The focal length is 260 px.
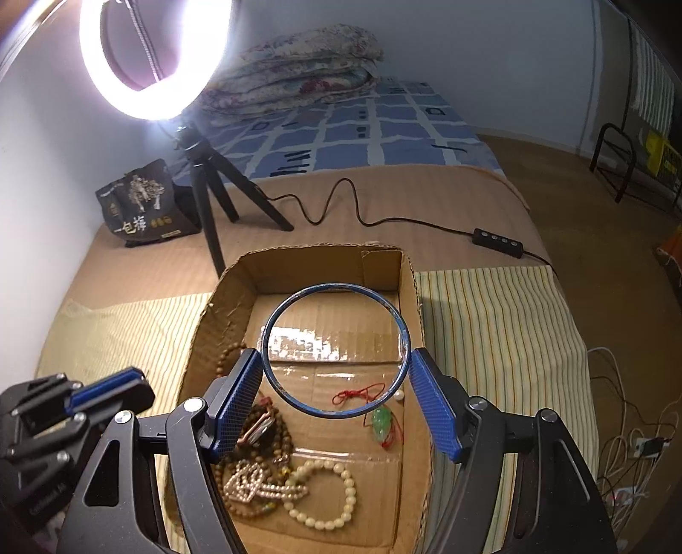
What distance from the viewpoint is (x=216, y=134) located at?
82.4cm

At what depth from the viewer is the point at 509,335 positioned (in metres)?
0.21

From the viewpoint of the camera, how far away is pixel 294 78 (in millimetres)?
741

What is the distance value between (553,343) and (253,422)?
29.2 centimetres

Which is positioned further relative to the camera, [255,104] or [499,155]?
[499,155]

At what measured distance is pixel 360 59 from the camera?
655 mm

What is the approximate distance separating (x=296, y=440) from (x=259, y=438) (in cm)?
3.1

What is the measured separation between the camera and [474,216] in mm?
318

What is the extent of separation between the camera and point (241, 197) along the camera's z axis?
0.44 meters

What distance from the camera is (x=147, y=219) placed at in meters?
0.37

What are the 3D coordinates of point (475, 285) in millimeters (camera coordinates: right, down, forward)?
(146, 2, 248)

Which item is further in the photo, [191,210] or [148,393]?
[191,210]

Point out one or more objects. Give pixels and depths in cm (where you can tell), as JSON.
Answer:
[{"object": "blue checked sheet", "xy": [375, 128], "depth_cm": 58.1}, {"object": "pale blue wall", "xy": [38, 140]}, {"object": "black tripod", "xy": [213, 187]}, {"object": "tan bedspread", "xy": [383, 201], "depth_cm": 36.0}, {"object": "inline switch", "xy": [497, 237], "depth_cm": 27.7}, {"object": "brown floor", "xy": [597, 222]}]

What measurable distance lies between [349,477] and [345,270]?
180 millimetres

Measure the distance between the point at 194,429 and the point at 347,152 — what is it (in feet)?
1.80

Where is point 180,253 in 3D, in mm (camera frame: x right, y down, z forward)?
(-255, -49, 376)

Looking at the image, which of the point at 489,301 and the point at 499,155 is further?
the point at 499,155

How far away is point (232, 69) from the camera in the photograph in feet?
2.22
